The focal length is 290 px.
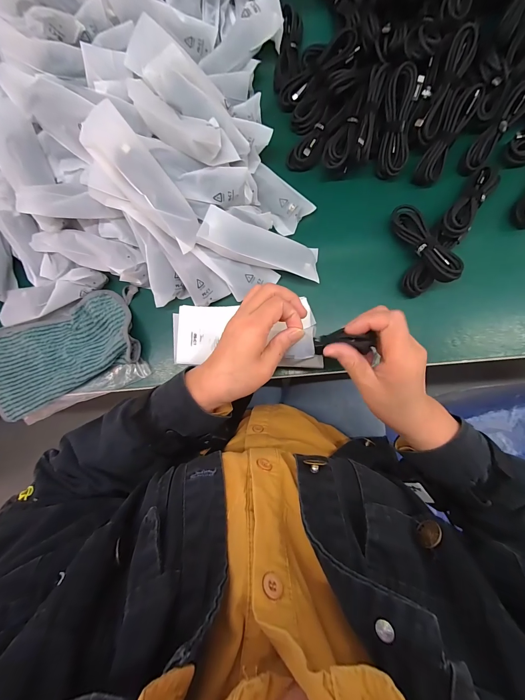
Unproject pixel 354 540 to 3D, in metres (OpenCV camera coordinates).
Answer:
(0.061, 0.126, 0.193)

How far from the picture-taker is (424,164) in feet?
1.213

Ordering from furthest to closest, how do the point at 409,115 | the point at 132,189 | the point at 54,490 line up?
the point at 409,115, the point at 132,189, the point at 54,490

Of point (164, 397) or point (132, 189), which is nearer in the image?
point (164, 397)

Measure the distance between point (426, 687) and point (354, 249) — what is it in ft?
1.308

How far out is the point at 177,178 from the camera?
0.337 m

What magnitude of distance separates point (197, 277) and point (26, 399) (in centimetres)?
29.8

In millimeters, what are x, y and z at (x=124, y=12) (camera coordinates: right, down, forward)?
(-173, -424, 369)

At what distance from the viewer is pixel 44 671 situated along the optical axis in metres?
0.139

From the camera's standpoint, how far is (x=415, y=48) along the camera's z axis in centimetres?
33.1

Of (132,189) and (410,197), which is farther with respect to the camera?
(410,197)

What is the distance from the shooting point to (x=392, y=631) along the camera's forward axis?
139mm

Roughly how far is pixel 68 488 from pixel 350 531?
254 millimetres

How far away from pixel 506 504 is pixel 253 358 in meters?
0.274

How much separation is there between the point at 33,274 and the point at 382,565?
0.500 meters

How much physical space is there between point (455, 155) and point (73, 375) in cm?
59.4

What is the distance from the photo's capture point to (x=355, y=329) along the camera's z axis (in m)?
0.263

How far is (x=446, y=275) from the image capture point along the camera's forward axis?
13.42 inches

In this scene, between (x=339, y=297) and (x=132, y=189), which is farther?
(x=339, y=297)

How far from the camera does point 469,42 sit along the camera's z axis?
1.104 feet

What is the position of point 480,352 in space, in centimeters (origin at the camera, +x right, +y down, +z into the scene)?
(27.5, 0.3, 37.0)

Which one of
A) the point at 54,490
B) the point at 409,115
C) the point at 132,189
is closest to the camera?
the point at 54,490

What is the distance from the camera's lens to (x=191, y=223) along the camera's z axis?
345mm
